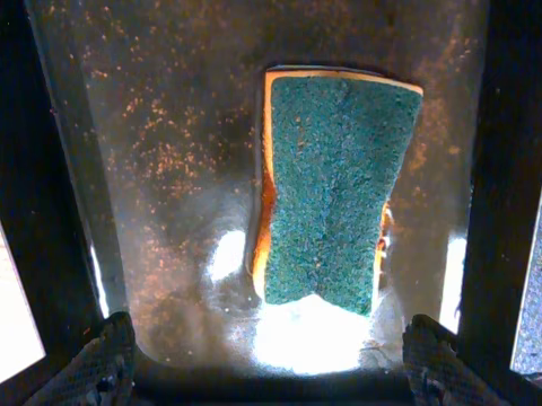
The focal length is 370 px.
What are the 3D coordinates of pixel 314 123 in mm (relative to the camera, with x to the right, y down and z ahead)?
(14, -26, 121)

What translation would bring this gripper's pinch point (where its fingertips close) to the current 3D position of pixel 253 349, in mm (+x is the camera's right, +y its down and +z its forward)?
(-8, 41, 92)

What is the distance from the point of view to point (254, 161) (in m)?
0.15

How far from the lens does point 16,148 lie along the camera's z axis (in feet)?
0.44

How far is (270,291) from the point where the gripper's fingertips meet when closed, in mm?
47

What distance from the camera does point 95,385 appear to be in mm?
79

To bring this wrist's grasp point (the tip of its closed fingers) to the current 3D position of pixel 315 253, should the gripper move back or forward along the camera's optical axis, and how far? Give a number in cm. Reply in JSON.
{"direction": "forward", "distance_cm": 4.1}

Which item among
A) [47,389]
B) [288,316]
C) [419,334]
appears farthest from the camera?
[288,316]

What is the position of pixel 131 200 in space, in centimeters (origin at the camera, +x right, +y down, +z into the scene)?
(-6.2, -0.1, 16.3)

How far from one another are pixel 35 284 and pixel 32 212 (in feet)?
0.09

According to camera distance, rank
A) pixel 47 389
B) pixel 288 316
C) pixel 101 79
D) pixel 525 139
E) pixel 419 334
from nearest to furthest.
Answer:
1. pixel 47 389
2. pixel 419 334
3. pixel 525 139
4. pixel 101 79
5. pixel 288 316

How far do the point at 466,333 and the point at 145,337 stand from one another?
158mm

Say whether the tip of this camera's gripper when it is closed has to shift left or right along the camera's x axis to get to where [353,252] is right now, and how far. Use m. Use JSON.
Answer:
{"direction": "right", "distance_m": 0.032}

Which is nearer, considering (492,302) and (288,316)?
(492,302)

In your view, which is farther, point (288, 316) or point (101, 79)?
point (288, 316)

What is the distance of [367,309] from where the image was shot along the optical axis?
0.14 meters

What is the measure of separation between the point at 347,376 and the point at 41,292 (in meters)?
0.15

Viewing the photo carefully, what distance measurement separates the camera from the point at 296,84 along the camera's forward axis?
11.7 centimetres

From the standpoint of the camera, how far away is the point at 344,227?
0.13m

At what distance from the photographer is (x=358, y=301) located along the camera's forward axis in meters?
0.14

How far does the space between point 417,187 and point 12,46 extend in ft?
0.54

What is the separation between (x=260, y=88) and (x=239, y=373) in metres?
0.14

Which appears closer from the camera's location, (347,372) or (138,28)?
(138,28)

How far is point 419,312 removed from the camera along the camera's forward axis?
176 millimetres

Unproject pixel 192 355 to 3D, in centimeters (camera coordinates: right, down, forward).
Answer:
(-4.1, 8.0, 19.0)

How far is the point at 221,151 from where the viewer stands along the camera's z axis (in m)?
0.15

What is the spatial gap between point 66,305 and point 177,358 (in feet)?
0.21
